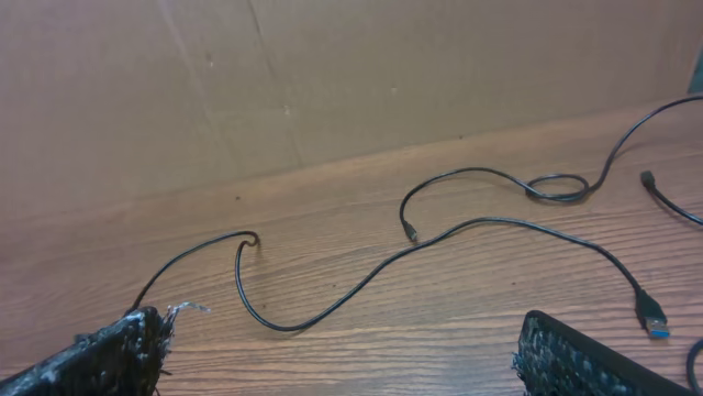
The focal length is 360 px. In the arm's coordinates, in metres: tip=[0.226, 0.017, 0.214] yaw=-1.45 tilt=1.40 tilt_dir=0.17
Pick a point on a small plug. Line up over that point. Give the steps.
Small plug: pixel (648, 308)
Spot straight below the gripper: below the image
Gap right in the image ~ 0.210 m
Gap up in the image ~ 0.138 m
Image right, in the arm's axes = (cos(yaw), sin(yaw)) = (cos(-1.45), sin(-1.45)) = (0.121, -0.993)
Image up, in the arm's axes = (-sin(yaw), cos(yaw)) = (0.993, 0.121)
Move = gap right * image right + gap up * image up = 0.210 * (0.121, -0.993) + 0.138 * (0.993, 0.121) = (0.162, -0.192) m
Goal = tip + move = (0.226, 0.017) + (0.162, -0.192) = (0.388, -0.175) m
Distance to move = sqrt(0.162**2 + (-0.192)**2) = 0.251 m
Already lined up (within 0.02 m)? 0.251 >= 0.02, so no
